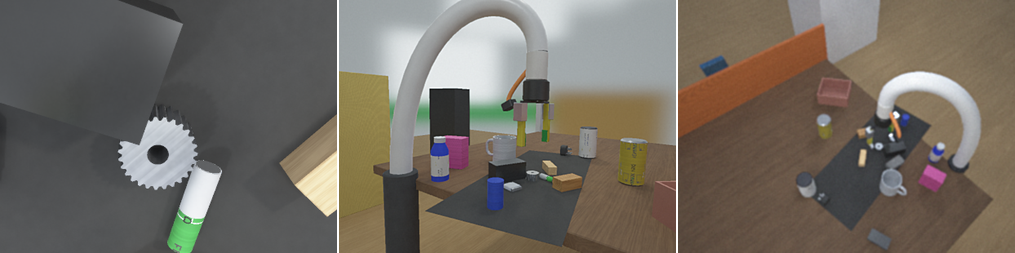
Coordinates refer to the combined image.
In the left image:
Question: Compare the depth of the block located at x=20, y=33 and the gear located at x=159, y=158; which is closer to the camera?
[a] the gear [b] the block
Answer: [b] the block

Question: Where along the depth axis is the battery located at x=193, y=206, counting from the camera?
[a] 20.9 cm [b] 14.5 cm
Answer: [a] 20.9 cm

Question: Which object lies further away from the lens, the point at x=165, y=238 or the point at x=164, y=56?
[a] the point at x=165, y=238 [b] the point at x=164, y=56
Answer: [a] the point at x=165, y=238

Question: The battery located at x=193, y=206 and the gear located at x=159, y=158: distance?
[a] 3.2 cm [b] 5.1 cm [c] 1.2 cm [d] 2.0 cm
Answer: [a] 3.2 cm

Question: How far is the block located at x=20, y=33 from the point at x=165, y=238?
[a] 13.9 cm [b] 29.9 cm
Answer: [a] 13.9 cm

